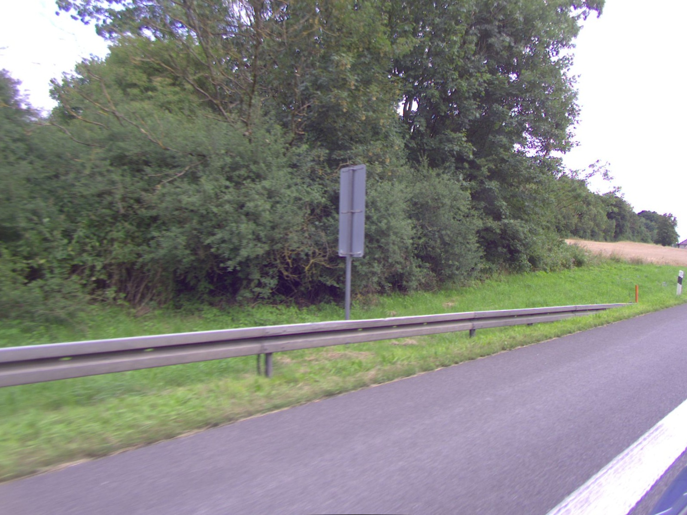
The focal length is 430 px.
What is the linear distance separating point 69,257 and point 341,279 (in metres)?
5.77

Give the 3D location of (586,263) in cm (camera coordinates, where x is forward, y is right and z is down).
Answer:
(2192, 1279, 30)

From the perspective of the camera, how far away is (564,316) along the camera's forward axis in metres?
9.14

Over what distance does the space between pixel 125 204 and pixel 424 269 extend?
26.1 feet

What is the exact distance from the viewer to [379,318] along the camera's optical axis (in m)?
9.32

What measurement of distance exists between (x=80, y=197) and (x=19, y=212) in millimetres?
1032

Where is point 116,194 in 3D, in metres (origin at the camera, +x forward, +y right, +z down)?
(8.45, -4.40, -1.18)

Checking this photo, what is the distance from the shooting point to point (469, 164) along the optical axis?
661 inches

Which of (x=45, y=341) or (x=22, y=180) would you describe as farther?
(x=22, y=180)

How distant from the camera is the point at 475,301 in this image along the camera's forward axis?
1193 cm

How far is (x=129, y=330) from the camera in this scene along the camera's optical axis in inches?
285

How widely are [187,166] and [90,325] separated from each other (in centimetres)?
314

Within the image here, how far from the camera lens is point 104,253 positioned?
27.9 ft

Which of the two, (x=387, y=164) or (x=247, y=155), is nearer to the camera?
(x=247, y=155)

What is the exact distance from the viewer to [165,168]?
9.38 meters

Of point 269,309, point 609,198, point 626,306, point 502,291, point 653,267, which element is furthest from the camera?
point 609,198

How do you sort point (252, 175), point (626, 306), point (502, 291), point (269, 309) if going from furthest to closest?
point (502, 291)
point (626, 306)
point (269, 309)
point (252, 175)

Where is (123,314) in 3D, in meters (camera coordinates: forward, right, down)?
(8.09, -4.06, 1.02)

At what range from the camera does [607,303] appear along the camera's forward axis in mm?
12503

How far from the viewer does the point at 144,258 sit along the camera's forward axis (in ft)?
25.9

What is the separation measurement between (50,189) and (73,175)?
95 centimetres

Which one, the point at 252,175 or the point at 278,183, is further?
the point at 252,175

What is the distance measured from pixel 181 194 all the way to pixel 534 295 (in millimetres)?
9992
